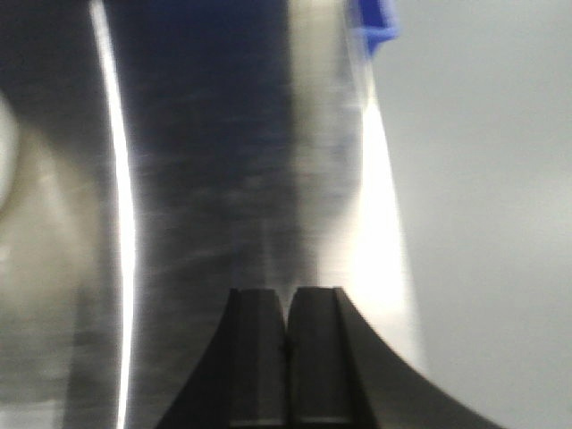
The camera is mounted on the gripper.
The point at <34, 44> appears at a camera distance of 34.2 centimetres.
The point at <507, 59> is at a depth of 134.3 centimetres.
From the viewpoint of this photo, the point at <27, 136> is 30.4 centimetres away.
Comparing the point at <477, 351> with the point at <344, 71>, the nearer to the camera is the point at <344, 71>.
